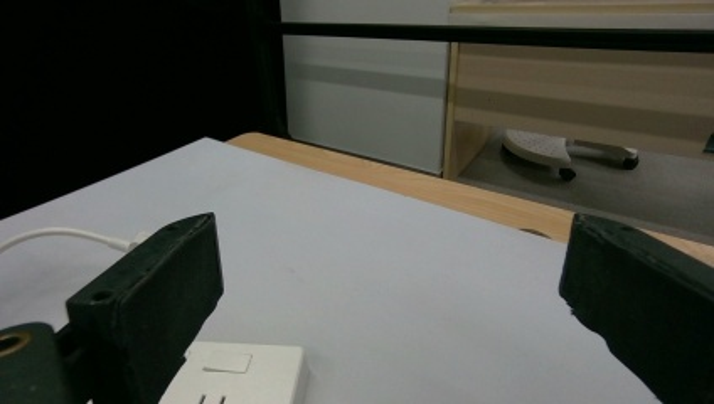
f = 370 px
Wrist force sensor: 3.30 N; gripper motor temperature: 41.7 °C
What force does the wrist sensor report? 3.30 N
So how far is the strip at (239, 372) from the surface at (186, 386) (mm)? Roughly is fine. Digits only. 33
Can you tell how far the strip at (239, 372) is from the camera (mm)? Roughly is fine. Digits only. 232
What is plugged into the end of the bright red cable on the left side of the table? The cable there is white, not red.
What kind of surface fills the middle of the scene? It is a flat, plain whitish sheet or board lying on a wood-toned tabletop.
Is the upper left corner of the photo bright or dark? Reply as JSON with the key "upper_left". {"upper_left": "dark"}
